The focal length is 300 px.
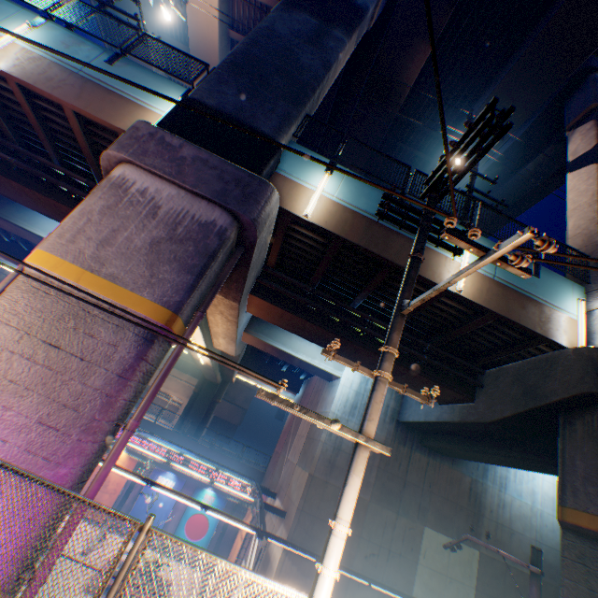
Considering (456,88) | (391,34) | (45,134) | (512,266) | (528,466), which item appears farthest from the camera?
(456,88)

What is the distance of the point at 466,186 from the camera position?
1142 cm

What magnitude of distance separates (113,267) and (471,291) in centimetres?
950

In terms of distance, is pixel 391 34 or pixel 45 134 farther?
pixel 391 34

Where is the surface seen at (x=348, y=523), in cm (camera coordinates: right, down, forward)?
(57, 262, 349)

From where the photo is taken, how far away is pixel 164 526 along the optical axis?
21781mm

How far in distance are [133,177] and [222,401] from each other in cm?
4237

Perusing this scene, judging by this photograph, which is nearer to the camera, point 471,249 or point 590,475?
point 471,249

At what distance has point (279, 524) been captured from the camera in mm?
14859

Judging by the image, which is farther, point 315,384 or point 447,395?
point 315,384

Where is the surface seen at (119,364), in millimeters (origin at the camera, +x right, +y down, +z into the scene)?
(-3431, 1256, 5703)

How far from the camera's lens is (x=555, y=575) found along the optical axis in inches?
587

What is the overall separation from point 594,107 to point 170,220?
1894 centimetres

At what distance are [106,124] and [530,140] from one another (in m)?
21.5

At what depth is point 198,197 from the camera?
24.1 ft

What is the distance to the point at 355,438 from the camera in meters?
3.75

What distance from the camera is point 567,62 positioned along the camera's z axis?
14.5m

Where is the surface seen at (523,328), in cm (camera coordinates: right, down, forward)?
(679, 89, 904)

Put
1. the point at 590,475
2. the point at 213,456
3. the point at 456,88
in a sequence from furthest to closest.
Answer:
the point at 213,456
the point at 456,88
the point at 590,475

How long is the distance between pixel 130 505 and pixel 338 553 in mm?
25518

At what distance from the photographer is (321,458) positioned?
48.0 feet

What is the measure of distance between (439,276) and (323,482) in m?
11.2

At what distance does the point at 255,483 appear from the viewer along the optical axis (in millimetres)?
17250
